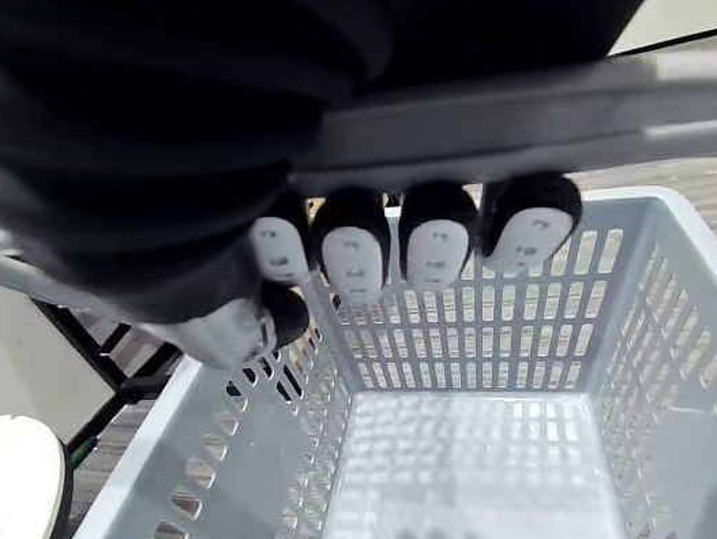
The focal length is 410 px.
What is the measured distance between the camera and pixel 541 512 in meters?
0.296

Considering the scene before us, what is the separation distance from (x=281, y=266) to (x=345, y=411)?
0.334 m

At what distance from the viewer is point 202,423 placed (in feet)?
0.657

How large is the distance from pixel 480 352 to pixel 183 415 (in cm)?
24.2

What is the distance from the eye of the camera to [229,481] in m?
0.216

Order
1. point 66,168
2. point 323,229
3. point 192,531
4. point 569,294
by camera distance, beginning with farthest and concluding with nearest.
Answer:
point 569,294 > point 192,531 > point 323,229 > point 66,168

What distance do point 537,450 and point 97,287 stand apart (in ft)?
1.172

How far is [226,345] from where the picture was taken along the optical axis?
90 mm

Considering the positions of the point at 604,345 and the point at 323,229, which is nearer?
the point at 323,229

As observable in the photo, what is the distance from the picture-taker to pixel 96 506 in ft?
0.482

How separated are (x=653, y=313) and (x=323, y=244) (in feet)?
0.810

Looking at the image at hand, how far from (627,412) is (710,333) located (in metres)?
0.129

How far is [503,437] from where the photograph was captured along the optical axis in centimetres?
34.5

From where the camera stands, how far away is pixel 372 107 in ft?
0.219

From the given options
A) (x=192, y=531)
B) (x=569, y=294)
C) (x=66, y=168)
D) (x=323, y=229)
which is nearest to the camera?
(x=66, y=168)

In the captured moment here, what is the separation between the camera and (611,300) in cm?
28.7

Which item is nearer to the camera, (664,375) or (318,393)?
(664,375)

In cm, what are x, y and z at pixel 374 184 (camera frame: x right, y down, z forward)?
(0.3, -1.6, 7.9)

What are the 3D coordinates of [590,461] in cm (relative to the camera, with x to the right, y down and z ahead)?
(18.3, 15.1, 31.2)

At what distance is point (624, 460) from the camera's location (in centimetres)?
27.9

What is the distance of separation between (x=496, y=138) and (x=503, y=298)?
25.5 cm

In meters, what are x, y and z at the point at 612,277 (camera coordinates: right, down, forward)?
(0.171, 0.006, 0.277)

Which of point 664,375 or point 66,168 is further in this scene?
point 664,375
